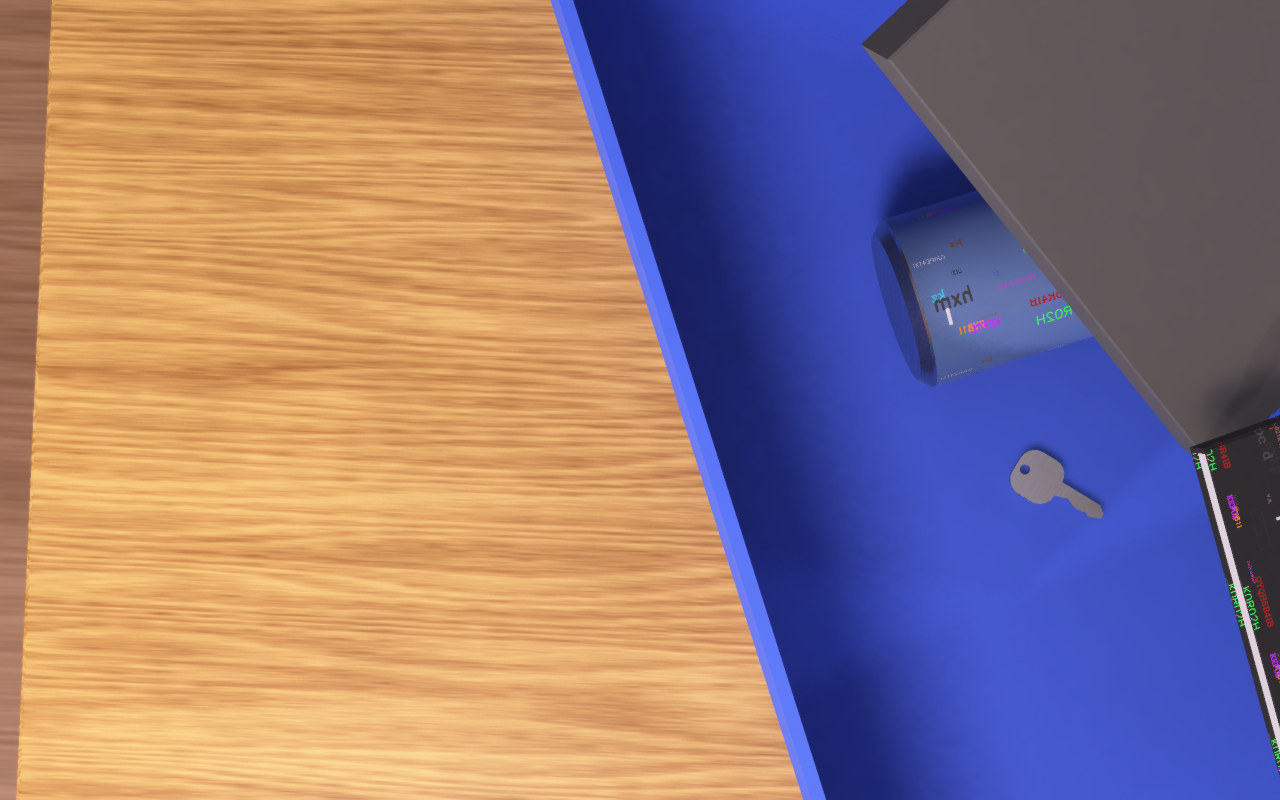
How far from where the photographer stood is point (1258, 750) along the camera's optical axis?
0.847 metres

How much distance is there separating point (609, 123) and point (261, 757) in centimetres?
29.7

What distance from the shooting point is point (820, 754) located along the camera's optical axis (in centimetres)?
84.7

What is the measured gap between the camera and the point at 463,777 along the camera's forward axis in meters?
0.850

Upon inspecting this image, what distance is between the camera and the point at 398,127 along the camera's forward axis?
85.4 centimetres

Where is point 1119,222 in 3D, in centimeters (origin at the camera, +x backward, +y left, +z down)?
(-74.3, -16.6, -6.1)

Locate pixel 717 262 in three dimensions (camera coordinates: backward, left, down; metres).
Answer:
(-0.850, -0.031, -0.054)

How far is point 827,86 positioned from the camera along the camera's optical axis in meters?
0.852

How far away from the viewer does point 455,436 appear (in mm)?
852

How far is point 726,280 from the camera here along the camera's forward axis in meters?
0.850

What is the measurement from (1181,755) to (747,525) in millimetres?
193

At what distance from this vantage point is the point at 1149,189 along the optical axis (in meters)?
0.742

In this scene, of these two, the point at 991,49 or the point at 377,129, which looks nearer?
the point at 991,49

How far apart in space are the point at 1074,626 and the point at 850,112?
221mm

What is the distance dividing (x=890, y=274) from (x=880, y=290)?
0.155 ft

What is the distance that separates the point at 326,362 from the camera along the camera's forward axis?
85.2 centimetres

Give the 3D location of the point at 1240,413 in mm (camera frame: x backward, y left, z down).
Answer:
(-791, -221, 5)

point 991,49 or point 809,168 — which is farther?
point 809,168

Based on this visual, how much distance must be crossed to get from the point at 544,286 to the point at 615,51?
3.82 inches

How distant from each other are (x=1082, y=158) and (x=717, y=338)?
17.9cm
